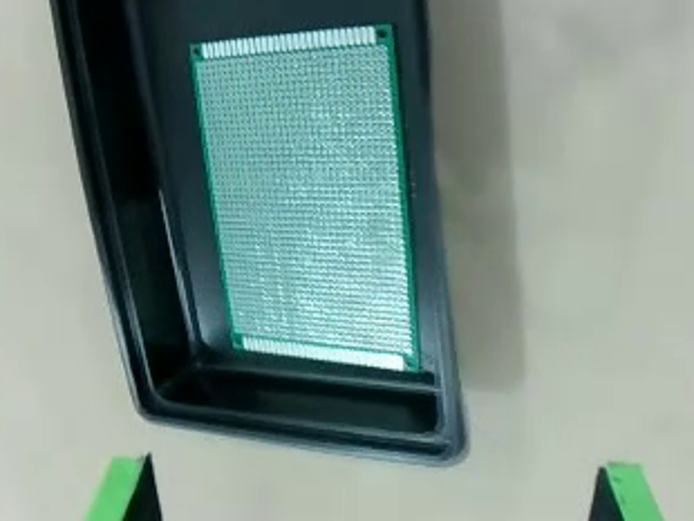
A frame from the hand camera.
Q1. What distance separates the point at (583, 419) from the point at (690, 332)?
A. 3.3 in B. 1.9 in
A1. B.

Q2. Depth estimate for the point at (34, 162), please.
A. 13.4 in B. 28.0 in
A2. A.

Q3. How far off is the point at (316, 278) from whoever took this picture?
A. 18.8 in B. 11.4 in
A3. B.

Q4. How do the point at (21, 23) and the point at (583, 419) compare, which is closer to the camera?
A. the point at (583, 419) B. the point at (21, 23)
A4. A.

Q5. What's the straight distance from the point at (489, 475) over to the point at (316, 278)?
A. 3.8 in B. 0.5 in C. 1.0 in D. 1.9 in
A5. A.

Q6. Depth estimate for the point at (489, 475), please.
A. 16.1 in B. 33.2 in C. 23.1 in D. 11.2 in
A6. D.

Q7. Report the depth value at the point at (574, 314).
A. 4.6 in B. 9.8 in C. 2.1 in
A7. B.

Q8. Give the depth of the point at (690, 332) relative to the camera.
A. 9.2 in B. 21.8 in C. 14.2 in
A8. A.

